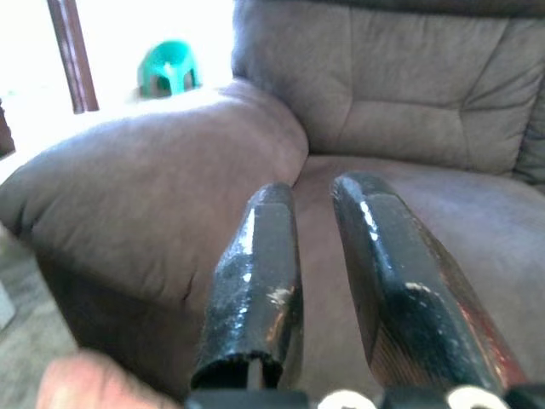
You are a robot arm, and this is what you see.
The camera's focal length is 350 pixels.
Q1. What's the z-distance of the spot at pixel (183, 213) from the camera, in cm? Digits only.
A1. 33.3

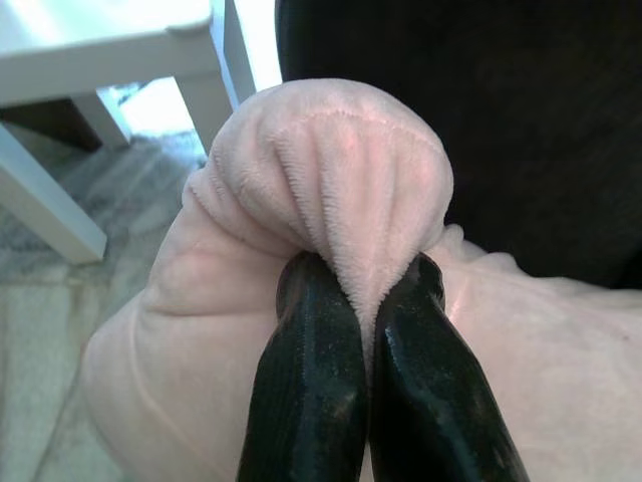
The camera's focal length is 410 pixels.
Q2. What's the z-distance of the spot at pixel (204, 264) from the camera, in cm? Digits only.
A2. 11.9

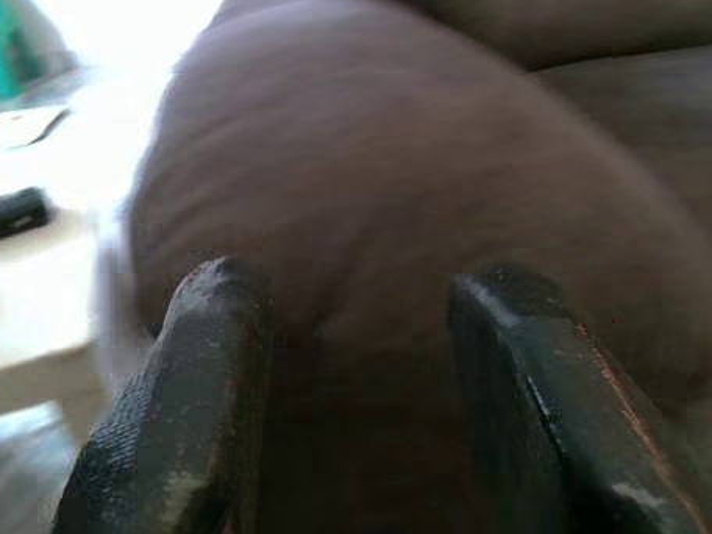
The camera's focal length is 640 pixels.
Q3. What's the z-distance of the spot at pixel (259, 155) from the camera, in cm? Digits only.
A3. 23.3

